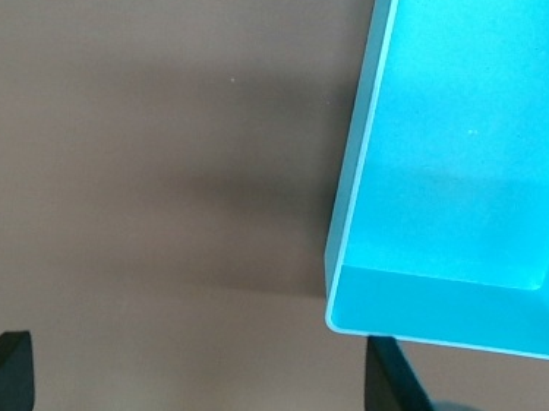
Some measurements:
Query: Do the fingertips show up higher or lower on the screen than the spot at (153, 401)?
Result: higher
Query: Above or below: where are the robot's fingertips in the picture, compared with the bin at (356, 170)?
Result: below
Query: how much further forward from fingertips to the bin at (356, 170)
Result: 27.1 centimeters
